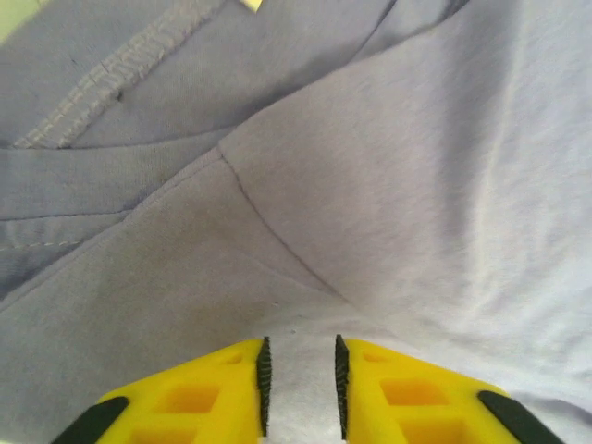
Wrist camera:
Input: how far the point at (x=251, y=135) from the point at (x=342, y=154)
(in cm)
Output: approx 2.7 cm
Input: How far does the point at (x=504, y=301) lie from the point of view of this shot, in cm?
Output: The camera is 13.1 cm from the point at (x=504, y=301).
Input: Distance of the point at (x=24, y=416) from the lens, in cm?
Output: The depth is 8.7 cm.
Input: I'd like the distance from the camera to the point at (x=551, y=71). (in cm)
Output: I'd estimate 12.6 cm.
